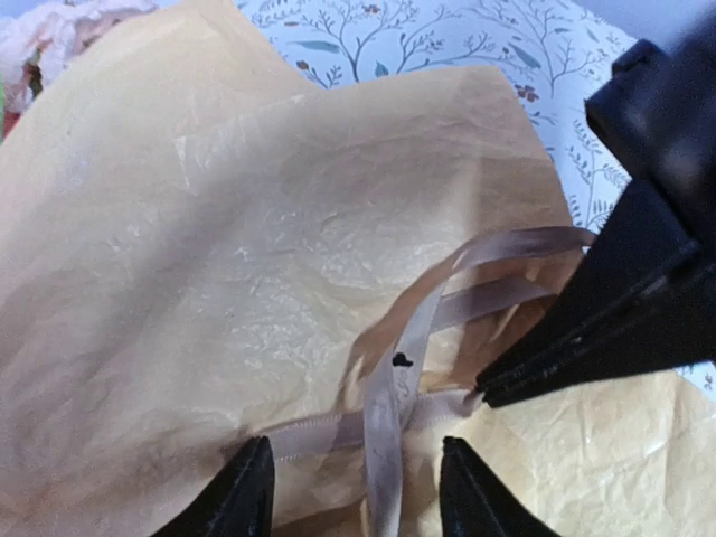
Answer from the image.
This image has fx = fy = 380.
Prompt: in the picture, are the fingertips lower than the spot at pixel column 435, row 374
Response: yes

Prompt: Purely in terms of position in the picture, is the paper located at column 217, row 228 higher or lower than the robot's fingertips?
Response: higher

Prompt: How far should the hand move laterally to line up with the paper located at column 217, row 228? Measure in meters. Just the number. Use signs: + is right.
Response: -0.049

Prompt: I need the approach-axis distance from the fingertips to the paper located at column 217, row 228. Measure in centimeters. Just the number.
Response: 5.9

